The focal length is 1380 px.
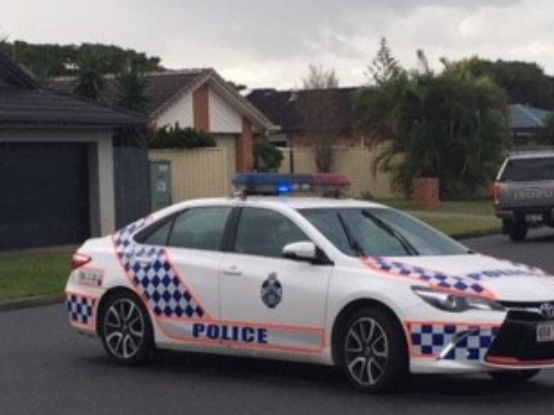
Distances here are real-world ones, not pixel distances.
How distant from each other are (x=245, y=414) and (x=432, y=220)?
26.1 meters

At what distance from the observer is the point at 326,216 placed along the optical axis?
436 inches

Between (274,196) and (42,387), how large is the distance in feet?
8.25

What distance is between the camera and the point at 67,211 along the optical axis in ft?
96.8

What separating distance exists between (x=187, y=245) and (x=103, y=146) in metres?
19.2

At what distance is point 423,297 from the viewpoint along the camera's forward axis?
9.91 m

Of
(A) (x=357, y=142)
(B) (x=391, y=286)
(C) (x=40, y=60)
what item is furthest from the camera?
(C) (x=40, y=60)

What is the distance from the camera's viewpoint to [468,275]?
1012cm

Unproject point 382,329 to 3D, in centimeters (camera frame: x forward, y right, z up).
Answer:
(1006, 76, -89)

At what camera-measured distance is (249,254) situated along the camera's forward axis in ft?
36.2

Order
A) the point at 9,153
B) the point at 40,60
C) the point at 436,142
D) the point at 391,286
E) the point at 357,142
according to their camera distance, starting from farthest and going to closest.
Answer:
1. the point at 40,60
2. the point at 357,142
3. the point at 436,142
4. the point at 9,153
5. the point at 391,286

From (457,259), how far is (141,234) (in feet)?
9.22

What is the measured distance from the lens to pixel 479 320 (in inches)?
385

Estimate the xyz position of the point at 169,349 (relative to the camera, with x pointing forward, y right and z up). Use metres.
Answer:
(11.68, -0.91, -1.21)

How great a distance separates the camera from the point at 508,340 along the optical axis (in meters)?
9.81

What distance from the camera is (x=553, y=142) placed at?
6149 cm

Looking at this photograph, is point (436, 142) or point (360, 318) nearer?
point (360, 318)

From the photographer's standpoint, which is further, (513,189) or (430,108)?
(430,108)

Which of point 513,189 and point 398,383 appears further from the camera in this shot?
point 513,189

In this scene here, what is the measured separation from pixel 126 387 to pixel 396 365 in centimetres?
218

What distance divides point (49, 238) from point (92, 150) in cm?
237

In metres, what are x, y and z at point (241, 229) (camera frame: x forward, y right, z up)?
(11.21, -0.29, -0.18)

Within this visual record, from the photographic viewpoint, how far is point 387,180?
4969cm
